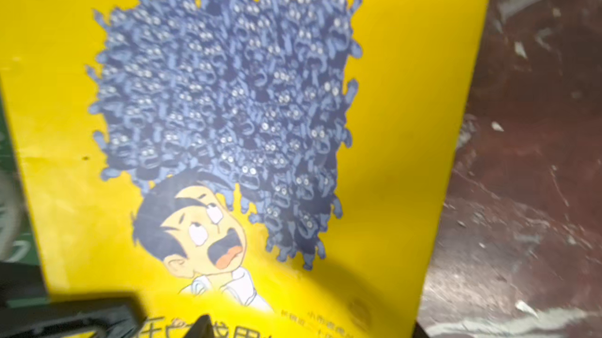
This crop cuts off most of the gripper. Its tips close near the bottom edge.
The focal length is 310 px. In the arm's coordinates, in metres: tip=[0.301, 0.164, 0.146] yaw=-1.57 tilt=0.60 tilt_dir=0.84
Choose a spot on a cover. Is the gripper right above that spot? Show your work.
Cover: pixel (231, 95)
Going straight down, the gripper lands at: (395, 217)
Offset right in the picture ≈ -0.026 m
Offset up in the picture ≈ 0.067 m
Picture right, in the arm's axes = (cos(yaw), sin(yaw)) = (cos(-1.57), sin(-1.57)) = (0.001, -1.000)
Picture up, in the arm's axes = (-sin(yaw), cos(yaw)) = (1.000, 0.001)
Move = offset right * picture right + offset up * picture up = -0.026 * (0.001, -1.000) + 0.067 * (1.000, 0.001) = (0.067, 0.026) m
Goal = tip + move = (0.301, 0.164) + (0.067, 0.026) = (0.368, 0.190) m
Length of the move = sqrt(0.067^2 + 0.026^2) = 0.072 m
Lined up (within 0.02 m)? 0.072 >= 0.02, so no
